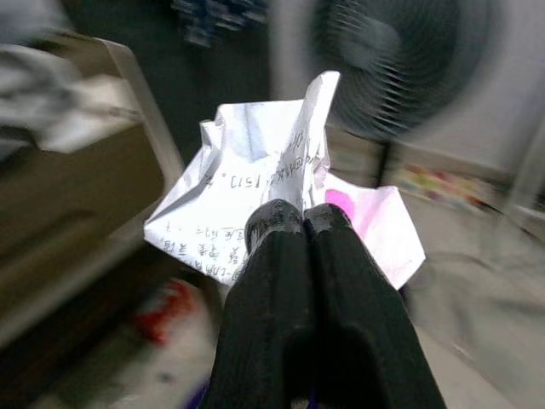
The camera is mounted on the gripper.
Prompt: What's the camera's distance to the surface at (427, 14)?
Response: Roughly 392 millimeters.

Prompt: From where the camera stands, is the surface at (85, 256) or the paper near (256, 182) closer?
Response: the paper near (256, 182)

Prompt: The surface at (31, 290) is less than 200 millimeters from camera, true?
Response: No.

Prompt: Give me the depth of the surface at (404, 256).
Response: The surface at (404, 256) sits about 124 millimeters away.

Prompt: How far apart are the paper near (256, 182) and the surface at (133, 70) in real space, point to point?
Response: Just about 324 millimeters.

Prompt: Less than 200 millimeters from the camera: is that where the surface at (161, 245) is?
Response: Yes.

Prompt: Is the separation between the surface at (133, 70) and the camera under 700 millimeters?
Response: Yes.

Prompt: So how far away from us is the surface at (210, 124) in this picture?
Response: It's about 137 millimeters away.

